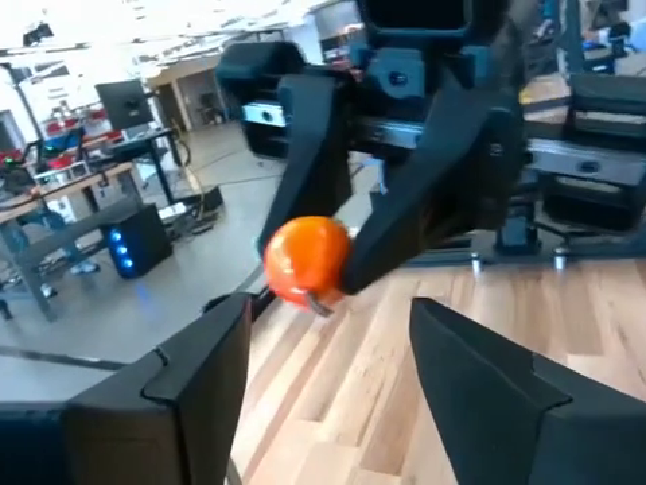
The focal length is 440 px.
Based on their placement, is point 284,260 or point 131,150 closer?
point 284,260

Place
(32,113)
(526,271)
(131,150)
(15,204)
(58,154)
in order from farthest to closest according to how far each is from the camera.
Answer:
(32,113), (131,150), (58,154), (15,204), (526,271)

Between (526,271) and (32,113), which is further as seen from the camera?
(32,113)

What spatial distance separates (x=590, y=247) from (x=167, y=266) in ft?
11.676

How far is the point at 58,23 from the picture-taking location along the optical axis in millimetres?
4527

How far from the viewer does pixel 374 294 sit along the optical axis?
661 millimetres

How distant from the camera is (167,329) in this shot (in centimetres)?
265.8

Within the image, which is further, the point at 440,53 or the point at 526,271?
the point at 526,271

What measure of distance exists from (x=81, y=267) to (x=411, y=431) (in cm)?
407.0

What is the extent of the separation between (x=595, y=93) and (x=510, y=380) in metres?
0.120

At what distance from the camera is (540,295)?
0.558 m

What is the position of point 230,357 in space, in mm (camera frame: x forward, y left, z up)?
(74, 16, -20)

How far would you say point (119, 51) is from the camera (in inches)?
194.86

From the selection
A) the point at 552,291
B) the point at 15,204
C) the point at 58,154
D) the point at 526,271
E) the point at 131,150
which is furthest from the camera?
the point at 131,150

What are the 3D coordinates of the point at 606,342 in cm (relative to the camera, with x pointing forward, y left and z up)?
(45.8, -28.9, -10.3)

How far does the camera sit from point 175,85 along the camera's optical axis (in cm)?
540.4

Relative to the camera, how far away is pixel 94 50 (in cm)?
477.0

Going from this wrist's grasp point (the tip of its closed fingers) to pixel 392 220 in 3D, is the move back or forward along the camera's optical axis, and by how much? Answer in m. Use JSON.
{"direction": "forward", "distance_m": 0.029}

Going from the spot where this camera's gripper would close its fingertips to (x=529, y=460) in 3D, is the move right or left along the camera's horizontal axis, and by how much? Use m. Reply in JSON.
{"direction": "right", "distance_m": 0.025}

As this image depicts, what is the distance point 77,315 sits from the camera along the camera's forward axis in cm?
318.0

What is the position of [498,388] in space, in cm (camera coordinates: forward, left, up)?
(7.0, -2.7, -2.3)

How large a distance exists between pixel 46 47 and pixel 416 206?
5.708 m

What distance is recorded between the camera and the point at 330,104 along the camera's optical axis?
0.561ft

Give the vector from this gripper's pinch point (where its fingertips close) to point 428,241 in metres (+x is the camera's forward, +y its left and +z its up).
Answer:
(0.051, -0.034, 0.020)

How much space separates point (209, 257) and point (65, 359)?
4.538 feet

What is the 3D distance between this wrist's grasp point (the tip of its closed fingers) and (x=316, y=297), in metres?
0.020

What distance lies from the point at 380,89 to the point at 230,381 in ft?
0.488
